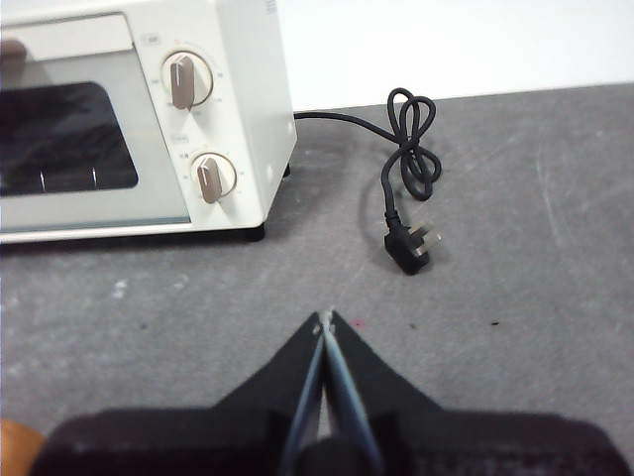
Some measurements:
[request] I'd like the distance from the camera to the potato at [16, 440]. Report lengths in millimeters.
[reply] Roughly 200 mm
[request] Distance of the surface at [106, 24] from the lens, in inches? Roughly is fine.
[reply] Roughly 12 in
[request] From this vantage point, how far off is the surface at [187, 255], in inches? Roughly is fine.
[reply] Roughly 16 in
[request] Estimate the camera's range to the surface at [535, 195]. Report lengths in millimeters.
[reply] Roughly 433 mm
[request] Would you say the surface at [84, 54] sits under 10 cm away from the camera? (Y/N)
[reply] N
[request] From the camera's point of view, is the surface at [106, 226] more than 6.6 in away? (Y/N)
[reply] Y
